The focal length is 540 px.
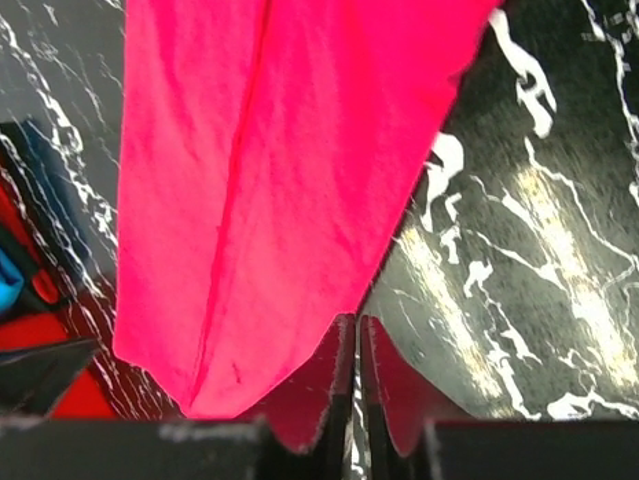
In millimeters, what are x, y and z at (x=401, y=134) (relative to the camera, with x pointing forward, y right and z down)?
(243, 38, -48)

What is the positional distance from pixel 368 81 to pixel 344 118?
25 mm

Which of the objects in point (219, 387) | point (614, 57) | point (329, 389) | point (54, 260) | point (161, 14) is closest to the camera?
point (329, 389)

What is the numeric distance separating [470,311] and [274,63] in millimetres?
160

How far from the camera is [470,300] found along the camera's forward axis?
261 mm

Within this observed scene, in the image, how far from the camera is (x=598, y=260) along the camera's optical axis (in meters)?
0.210

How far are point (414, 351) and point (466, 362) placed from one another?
33mm

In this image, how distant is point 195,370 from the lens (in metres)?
0.471

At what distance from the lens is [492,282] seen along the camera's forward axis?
248mm

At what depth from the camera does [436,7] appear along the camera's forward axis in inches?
8.16

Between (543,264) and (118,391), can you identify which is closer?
(543,264)

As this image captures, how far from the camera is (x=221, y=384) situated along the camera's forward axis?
454 millimetres

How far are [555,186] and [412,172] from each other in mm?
65

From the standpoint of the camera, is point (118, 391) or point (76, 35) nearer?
point (76, 35)

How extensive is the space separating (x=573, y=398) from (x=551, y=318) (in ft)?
0.140

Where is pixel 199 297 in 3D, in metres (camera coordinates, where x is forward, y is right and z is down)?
(0.422, -0.091, 0.045)

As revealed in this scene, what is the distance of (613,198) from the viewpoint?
0.197 metres

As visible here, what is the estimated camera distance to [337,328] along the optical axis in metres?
0.129

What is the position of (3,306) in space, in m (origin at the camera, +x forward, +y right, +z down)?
(0.641, -0.361, 0.076)

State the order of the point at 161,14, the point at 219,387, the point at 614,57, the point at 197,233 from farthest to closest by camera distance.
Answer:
1. the point at 219,387
2. the point at 197,233
3. the point at 161,14
4. the point at 614,57

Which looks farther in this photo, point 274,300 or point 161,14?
point 274,300

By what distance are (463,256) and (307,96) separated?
0.363ft

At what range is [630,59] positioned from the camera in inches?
6.97
